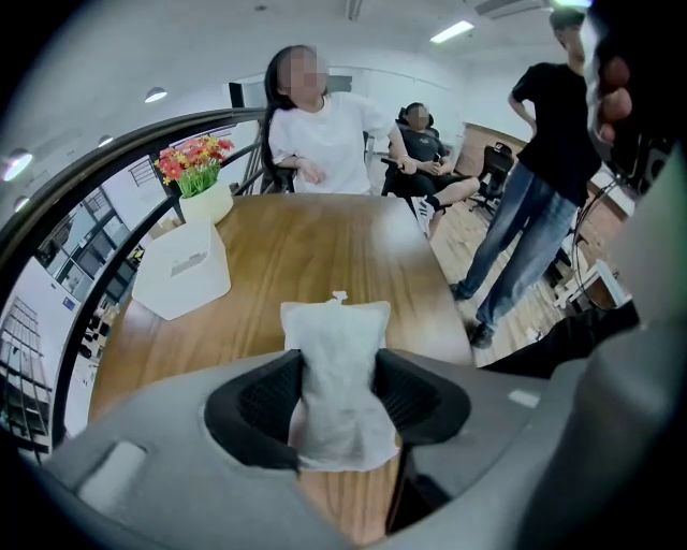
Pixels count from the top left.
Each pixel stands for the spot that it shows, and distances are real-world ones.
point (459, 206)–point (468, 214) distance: 21.0 centimetres
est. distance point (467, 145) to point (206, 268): 496.2 centimetres
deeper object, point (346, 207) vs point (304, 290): Point (346, 207)
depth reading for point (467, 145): 261.8 centimetres
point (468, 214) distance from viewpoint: 192.3 centimetres
